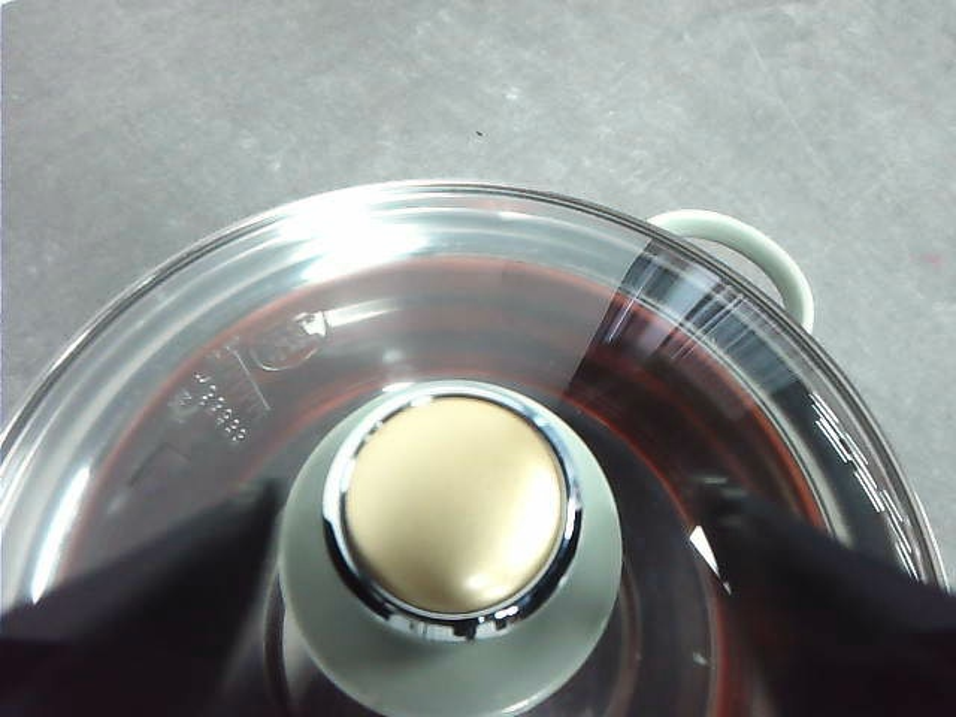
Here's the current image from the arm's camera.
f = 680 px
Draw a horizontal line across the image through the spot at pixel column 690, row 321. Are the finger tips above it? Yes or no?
no
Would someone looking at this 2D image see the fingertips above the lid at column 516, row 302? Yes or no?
no
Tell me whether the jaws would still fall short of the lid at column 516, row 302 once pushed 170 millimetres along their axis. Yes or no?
no
